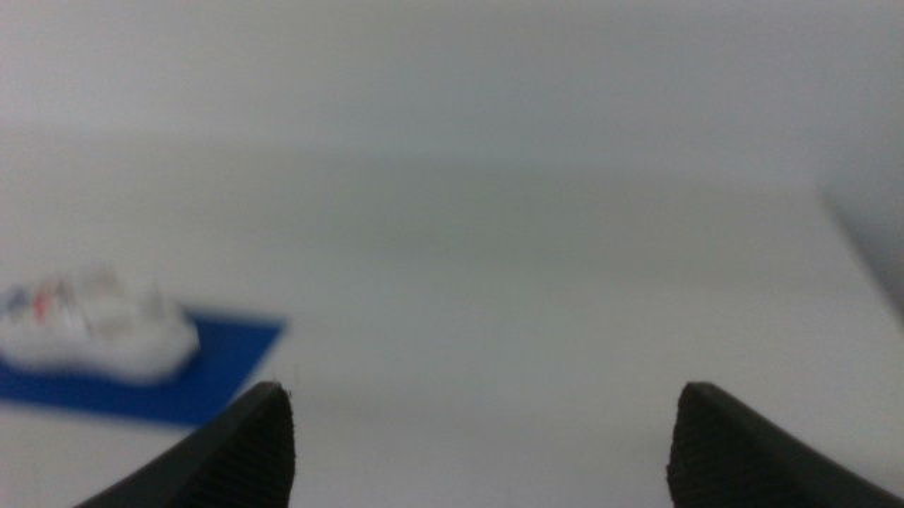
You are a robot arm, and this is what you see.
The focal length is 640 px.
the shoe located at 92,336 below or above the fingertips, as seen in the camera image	Above
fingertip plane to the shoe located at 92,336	22.2 cm
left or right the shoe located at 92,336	Left
